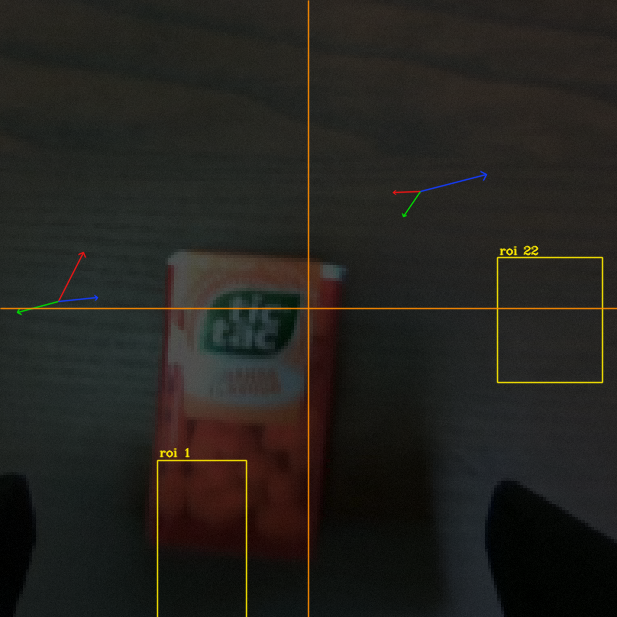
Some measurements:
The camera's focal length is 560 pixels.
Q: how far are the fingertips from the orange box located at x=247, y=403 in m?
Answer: 0.022 meters.
